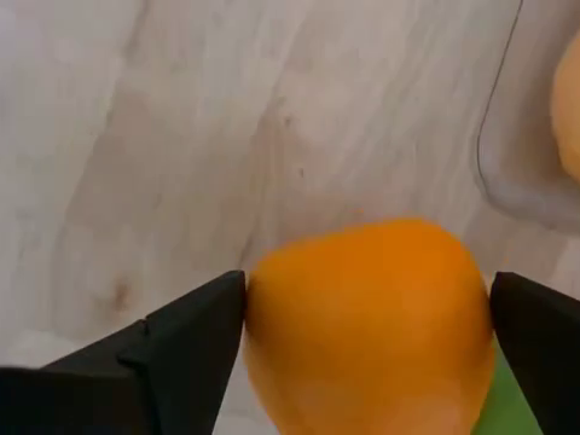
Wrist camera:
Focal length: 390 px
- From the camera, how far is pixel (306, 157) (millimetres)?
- The camera is 145 millimetres from pixel (306, 157).
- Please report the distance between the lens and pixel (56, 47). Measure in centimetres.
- That's 13.1 centimetres.
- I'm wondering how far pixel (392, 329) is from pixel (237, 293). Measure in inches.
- Approximately 1.5 inches.
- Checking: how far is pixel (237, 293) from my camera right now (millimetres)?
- Its depth is about 100 millimetres.
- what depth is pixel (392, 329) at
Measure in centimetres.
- Roughly 8.6 centimetres.
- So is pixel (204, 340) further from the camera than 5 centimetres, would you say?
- Yep
